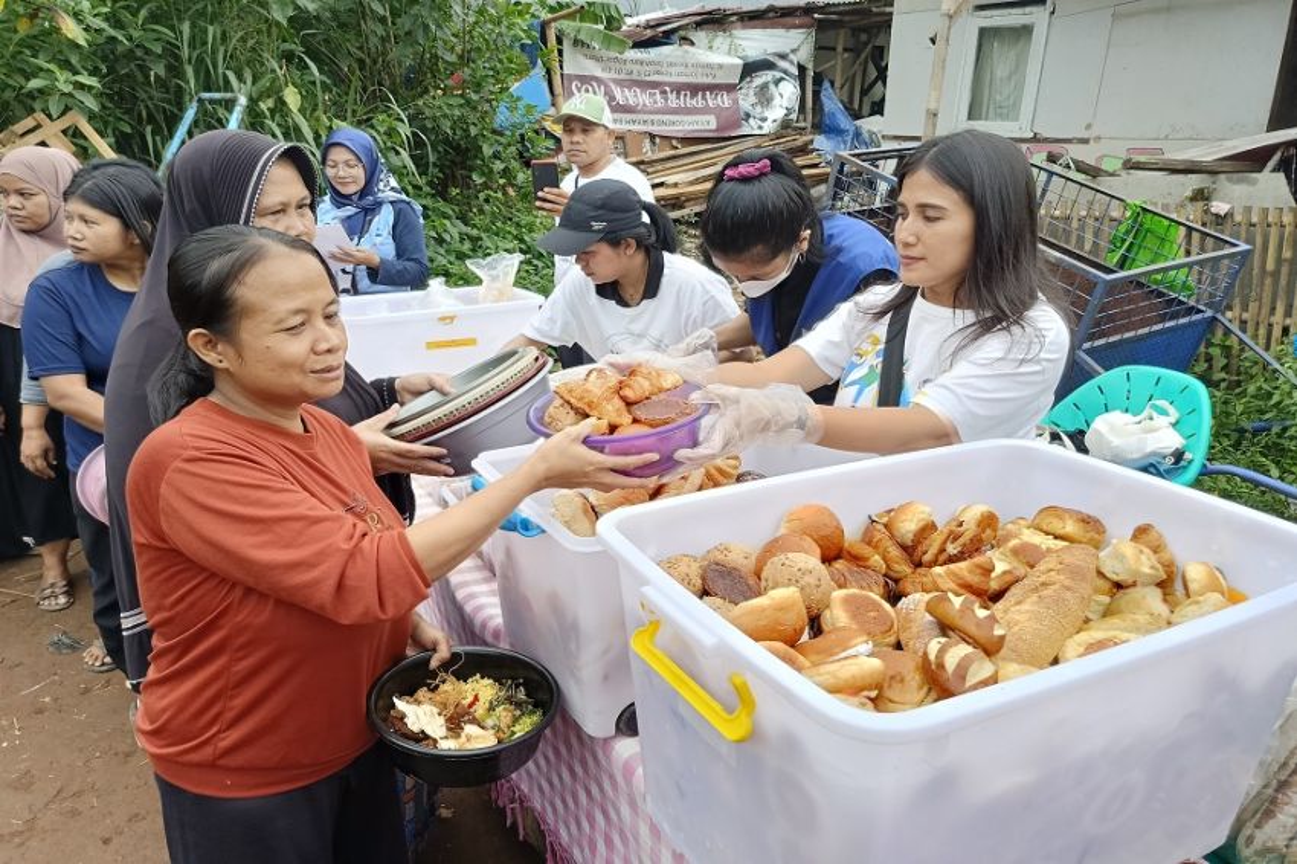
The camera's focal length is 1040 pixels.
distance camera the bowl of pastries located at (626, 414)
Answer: 4.5 ft
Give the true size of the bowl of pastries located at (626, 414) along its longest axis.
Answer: 0.7 ft
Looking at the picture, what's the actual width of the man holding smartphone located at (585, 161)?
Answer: 1.4 ft
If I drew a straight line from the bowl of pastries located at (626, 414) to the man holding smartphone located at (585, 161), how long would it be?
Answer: 8.4 ft
